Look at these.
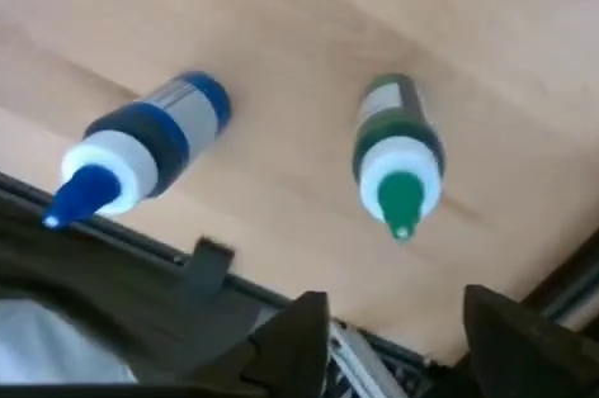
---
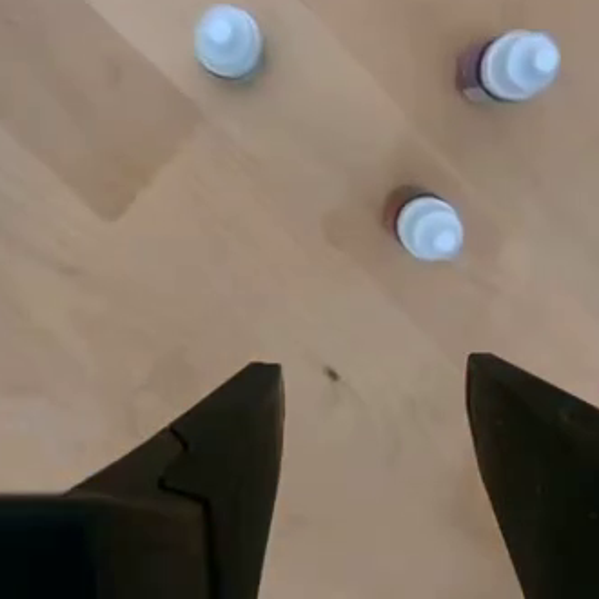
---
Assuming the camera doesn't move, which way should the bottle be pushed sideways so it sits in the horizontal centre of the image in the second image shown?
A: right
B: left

B

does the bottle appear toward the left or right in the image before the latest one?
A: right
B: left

B

